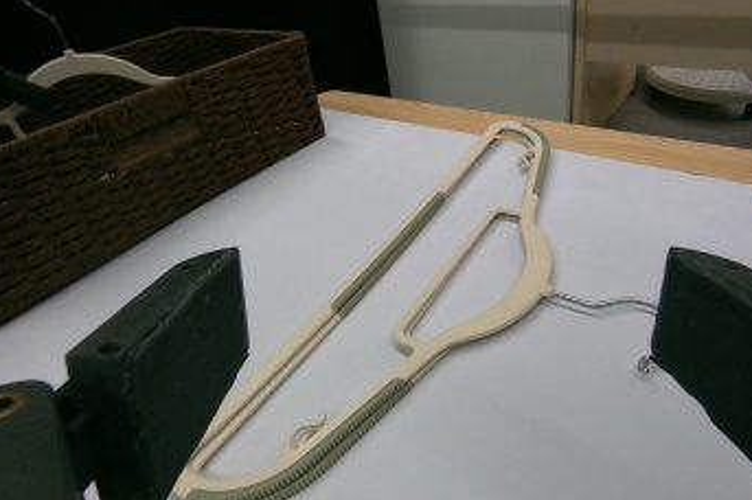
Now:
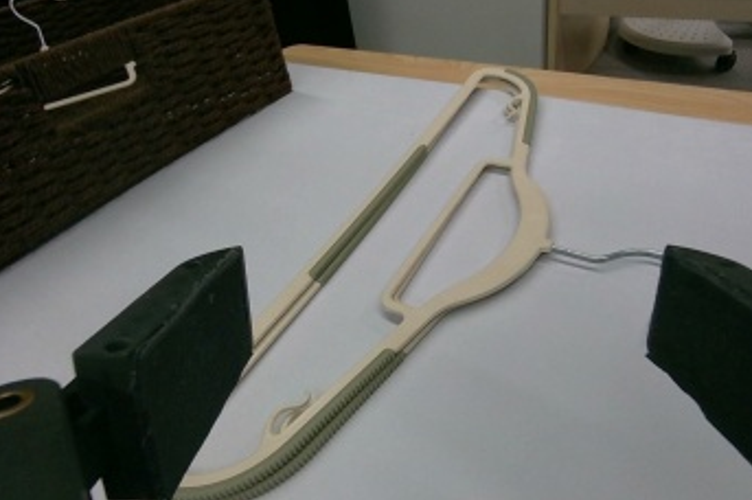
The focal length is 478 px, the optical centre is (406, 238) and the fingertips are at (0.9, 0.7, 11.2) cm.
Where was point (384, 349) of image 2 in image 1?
[394, 378]
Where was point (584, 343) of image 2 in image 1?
[578, 381]
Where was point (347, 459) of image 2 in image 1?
[356, 475]
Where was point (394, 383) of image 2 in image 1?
[401, 409]
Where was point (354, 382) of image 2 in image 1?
[365, 406]
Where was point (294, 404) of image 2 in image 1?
[311, 423]
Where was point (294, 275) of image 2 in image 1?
[317, 308]
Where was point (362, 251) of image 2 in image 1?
[380, 288]
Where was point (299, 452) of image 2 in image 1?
[313, 466]
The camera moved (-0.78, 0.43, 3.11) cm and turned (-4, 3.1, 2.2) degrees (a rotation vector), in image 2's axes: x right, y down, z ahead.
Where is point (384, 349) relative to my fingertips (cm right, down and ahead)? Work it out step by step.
In image 1: (394, 378)
Lens distortion: small
Without the rotation = (394, 378) rotated by (4, -3.1, -2.2) degrees = (373, 344)
Shift in x = 373 - 384 = -11 px
Pixels from centre = 373 - 406 = -33 px
Depth = (focal length · move right - pixels from centre · move ahead) / shift = (478 · (-0.78) - (-33) · 3.11) / (-11) = (-372.84 - (-102.63)) / (-11) = -270.21 / (-11) = 24.6 cm
Right of the camera = (x - centre x) · depth / focal length = (384 - 406) · 24.6 / 478 = -1.1 cm
Down from the camera = (y - centre y) · depth / focal length = (349 - 238) · 24.6 / 478 = 5.7 cm
Offset = (right, down, depth) - fingertips = (-1.1, 5.7, 24.6) - (0.9, 0.7, 11.2) = (-2.0, 5.0, 13.4) cm
Between the fingers? no
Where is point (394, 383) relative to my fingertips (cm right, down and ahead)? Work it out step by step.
In image 1: (401, 409)
Lens distortion: small
Without the rotation = (401, 409) rotated by (4, -3.1, -2.2) degrees = (381, 373)
Shift in x = 381 - 394 = -13 px
Pixels from centre = 381 - 406 = -25 px
Depth = (focal length · move right - pixels from centre · move ahead) / shift = (478 · (-0.78) - (-25) · 3.11) / (-13) = (-372.84 - (-77.75)) / (-13) = -295.09 / (-13) = 22.7 cm
Right of the camera = (x - centre x) · depth / focal length = (394 - 406) · 22.7 / 478 = -0.6 cm
Down from the camera = (y - centre y) · depth / focal length = (383 - 238) · 22.7 / 478 = 6.9 cm
Offset = (right, down, depth) - fingertips = (-0.6, 6.9, 22.7) - (0.9, 0.7, 11.2) = (-1.5, 6.2, 11.5) cm
Between the fingers? no
